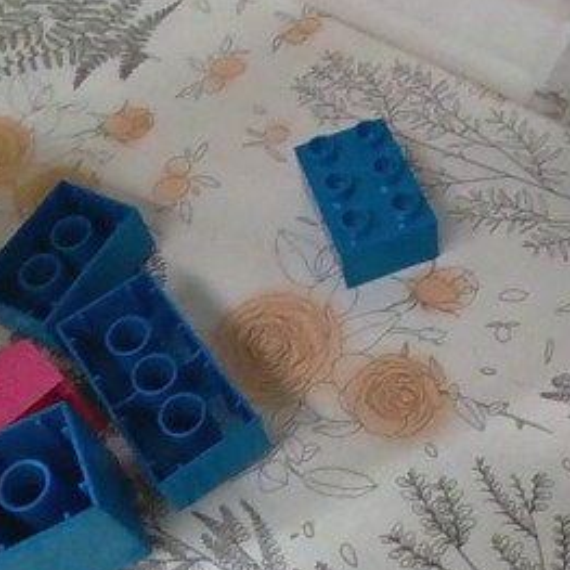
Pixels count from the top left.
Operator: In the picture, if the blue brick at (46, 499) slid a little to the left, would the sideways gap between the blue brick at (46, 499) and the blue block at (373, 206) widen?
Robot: yes
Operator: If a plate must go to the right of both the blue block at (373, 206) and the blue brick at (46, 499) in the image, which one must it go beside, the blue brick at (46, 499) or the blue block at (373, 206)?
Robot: the blue block
